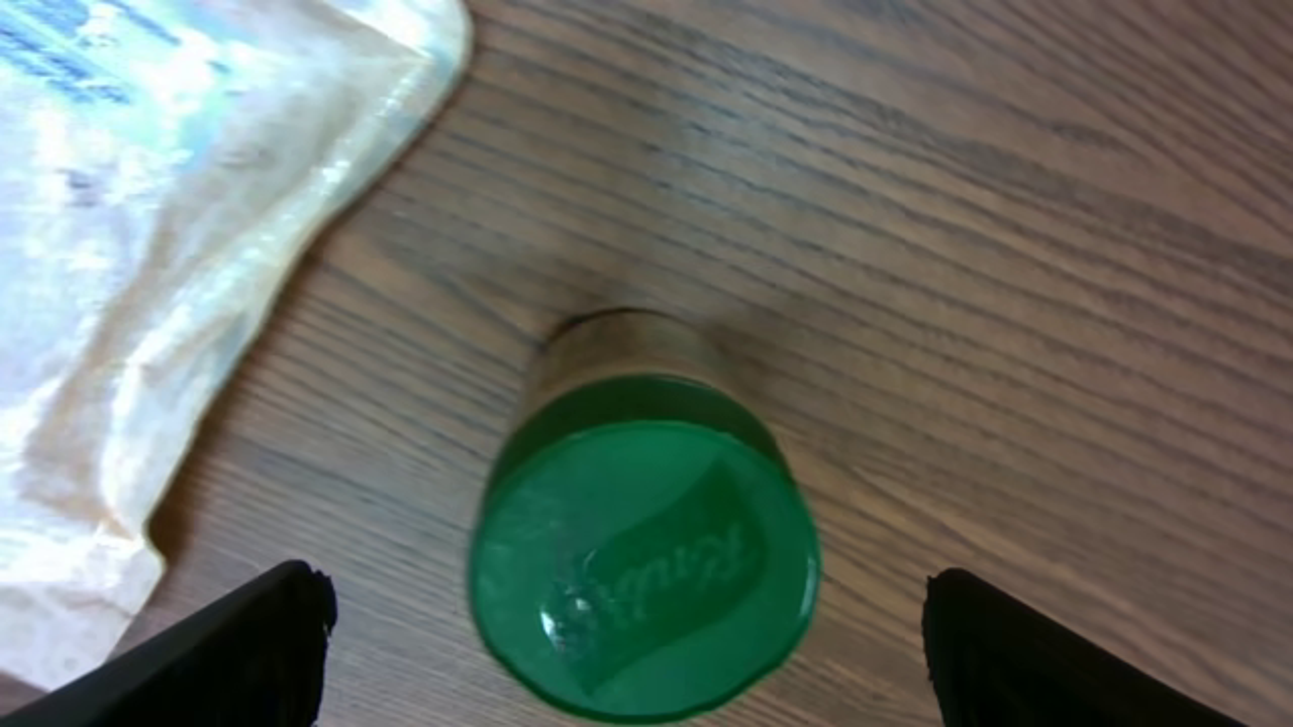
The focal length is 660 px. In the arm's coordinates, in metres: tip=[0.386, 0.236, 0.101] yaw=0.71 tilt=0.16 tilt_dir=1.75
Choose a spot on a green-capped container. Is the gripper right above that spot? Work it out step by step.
Green-capped container: pixel (649, 556)
Spot straight below the gripper: (630, 523)
Offset right in the image ≈ 0.003 m
Offset up in the image ≈ -0.007 m
Image right, in the arm's axes = (cos(yaw), sin(yaw)) = (cos(0.71), sin(0.71)) = (0.758, 0.652)
Image up, in the arm's axes = (-sin(yaw), cos(yaw)) = (-0.652, 0.758)
Move = offset right × image right + offset up × image up = 0.003 × (0.758, 0.652) + (-0.007) × (-0.652, 0.758) = (0.007, -0.003) m
New position = tip + move = (0.386, 0.236) + (0.007, -0.003) = (0.393, 0.233) m
Distance to move = √(0.007² + (-0.003)²) = 0.008 m
Lined up (within 0.02 m)? 0.008 < 0.02, so yes
